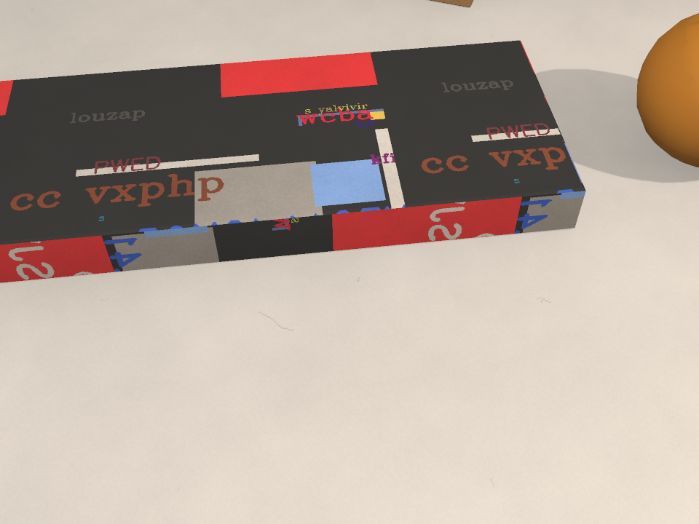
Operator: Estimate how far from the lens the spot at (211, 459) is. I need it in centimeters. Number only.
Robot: 23.9
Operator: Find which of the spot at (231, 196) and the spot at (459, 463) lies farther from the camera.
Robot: spot at (231, 196)
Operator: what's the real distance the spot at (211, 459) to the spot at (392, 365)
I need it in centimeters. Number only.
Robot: 6.3
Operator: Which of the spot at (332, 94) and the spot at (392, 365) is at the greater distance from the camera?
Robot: spot at (332, 94)
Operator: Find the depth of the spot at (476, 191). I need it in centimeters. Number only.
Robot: 28.1
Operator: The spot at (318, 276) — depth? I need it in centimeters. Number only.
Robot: 28.4
